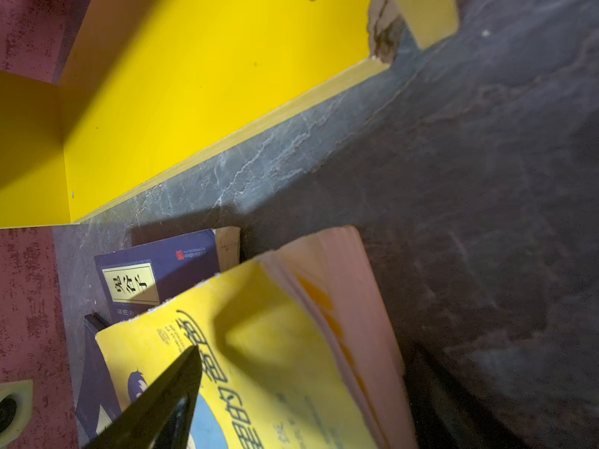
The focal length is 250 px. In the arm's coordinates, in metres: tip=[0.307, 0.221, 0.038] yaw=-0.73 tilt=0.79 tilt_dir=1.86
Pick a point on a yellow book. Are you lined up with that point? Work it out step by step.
Yellow book: at (285, 403)
Spot straight below the gripper: (297, 362)
Offset right in the image ≈ -0.001 m
Offset up in the image ≈ -0.013 m
Image right, in the arm's axes = (cos(yaw), sin(yaw)) = (cos(-0.73), sin(-0.73)) = (0.745, -0.667)
Image up, in the arm's axes = (-sin(yaw), cos(yaw)) = (0.667, 0.745)
Move = offset right · image right + offset up · image up = -0.001 · (0.745, -0.667) + (-0.013) · (0.667, 0.745) = (-0.009, -0.009) m
New position = tip + move = (0.307, 0.221) + (-0.009, -0.009) = (0.298, 0.212) m
Distance to move = √((-0.009)² + (-0.009)²) = 0.013 m
Lined up (within 0.02 m)? 0.013 < 0.02, so yes
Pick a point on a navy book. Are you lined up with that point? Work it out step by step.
Navy book: at (145, 273)
Spot straight below the gripper: (297, 362)
Offset right in the image ≈ -0.146 m
Offset up in the image ≈ 0.005 m
Image right, in the arm's axes = (cos(yaw), sin(yaw)) = (cos(-0.73), sin(-0.73)) = (0.745, -0.667)
Image up, in the arm's axes = (-sin(yaw), cos(yaw)) = (0.667, 0.745)
Move = offset right · image right + offset up · image up = -0.146 · (0.745, -0.667) + 0.005 · (0.667, 0.745) = (-0.105, 0.101) m
New position = tip + move = (0.307, 0.221) + (-0.105, 0.101) = (0.202, 0.322) m
Distance to move = √((-0.105)² + 0.101²) = 0.146 m
Lined up (within 0.02 m)? 0.146 ≥ 0.02, so no
